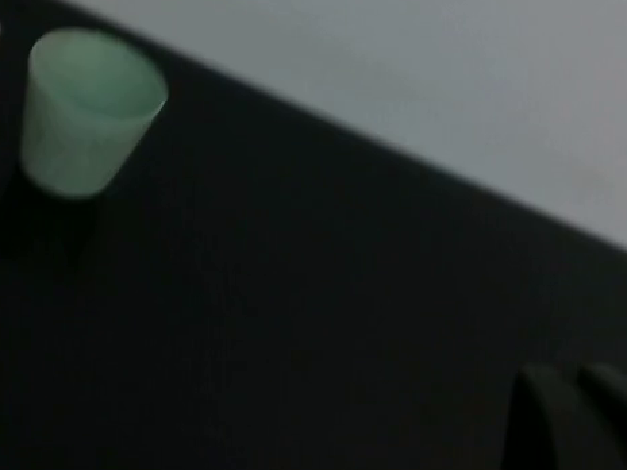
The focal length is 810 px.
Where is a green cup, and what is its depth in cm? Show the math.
Pixel: (95, 96)
Edge pixels: (28, 177), (122, 42)
Apparent span = √((122 − 28)² + (177 − 42)²) = 165 px
Real span ≈ 11.4 cm
Depth = focal length × real span / apparent span = 810 × 11.4 / 165 = 56.0 cm
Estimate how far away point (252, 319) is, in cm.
56.8
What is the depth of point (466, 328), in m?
0.662
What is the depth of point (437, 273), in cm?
69.3
